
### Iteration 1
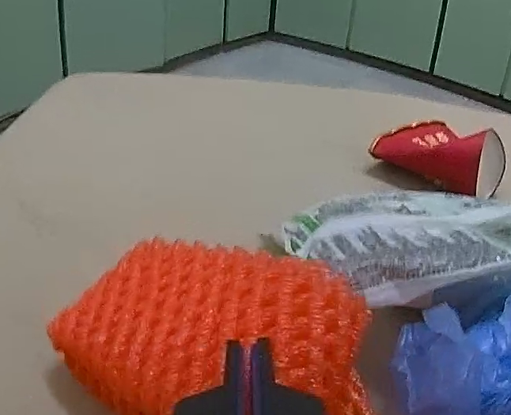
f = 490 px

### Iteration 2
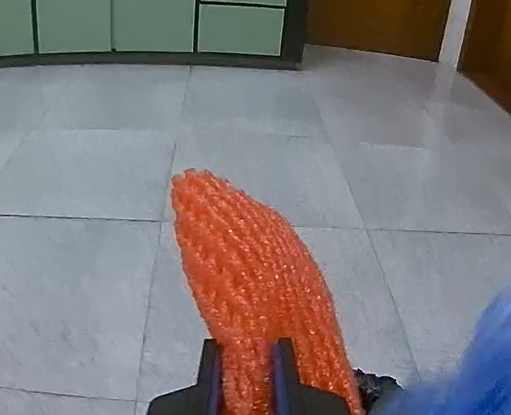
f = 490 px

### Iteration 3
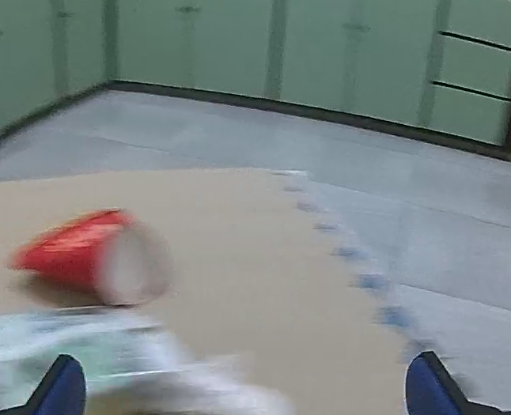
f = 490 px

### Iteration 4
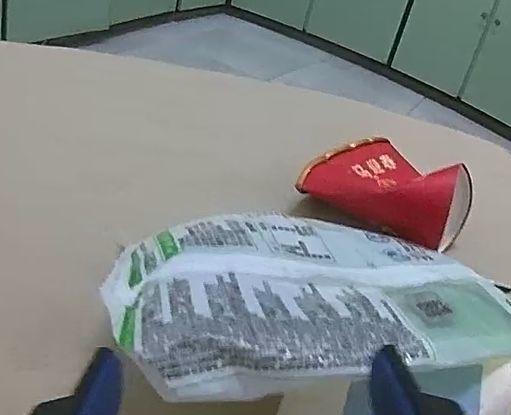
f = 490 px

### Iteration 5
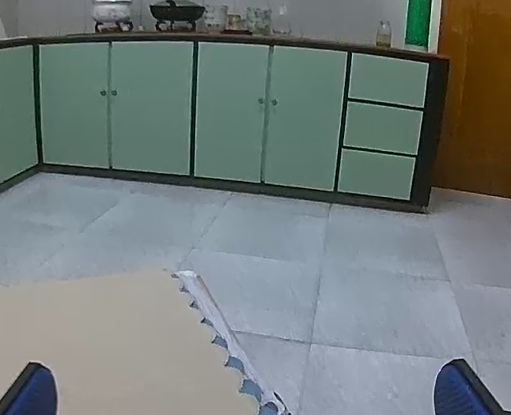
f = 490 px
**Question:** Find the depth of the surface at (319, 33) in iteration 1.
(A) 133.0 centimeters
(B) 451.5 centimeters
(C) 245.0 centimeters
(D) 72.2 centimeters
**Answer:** (C)

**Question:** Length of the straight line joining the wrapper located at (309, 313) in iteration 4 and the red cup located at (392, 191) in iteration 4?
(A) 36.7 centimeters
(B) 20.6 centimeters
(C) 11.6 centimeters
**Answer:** (C)

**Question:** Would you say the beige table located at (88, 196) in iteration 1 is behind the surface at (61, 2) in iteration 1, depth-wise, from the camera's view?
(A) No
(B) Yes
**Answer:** (A)

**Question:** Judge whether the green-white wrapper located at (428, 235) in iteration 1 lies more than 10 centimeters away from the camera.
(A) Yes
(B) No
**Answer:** (A)

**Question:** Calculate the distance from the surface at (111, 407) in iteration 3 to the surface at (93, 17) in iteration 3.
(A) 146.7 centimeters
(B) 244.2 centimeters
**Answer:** (B)

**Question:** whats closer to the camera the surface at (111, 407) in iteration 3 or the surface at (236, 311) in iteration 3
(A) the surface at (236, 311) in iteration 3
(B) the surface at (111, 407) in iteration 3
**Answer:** (B)

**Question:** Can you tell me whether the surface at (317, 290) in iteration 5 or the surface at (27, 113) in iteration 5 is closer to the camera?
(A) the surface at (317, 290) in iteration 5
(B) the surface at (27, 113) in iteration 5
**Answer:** (A)

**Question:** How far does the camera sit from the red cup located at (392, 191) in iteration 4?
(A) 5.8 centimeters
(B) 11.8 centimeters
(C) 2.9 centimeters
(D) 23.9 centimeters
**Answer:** (D)

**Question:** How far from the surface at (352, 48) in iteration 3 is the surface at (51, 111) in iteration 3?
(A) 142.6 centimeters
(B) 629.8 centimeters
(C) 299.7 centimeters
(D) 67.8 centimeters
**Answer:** (A)

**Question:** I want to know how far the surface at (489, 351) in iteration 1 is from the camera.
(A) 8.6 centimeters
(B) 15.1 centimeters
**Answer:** (B)

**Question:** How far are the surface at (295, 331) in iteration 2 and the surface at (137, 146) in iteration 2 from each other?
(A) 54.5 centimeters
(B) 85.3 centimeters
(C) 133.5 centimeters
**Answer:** (C)

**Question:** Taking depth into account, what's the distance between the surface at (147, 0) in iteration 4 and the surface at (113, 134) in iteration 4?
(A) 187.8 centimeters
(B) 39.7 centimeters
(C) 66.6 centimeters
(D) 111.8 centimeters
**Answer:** (A)

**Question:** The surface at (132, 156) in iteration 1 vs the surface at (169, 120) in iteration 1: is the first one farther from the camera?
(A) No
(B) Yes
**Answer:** (A)

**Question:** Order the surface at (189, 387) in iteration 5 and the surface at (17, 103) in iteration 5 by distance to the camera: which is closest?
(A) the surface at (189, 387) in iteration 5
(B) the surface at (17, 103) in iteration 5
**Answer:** (A)

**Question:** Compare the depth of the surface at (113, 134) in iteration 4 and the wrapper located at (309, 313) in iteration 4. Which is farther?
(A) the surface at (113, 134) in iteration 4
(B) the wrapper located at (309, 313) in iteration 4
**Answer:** (A)

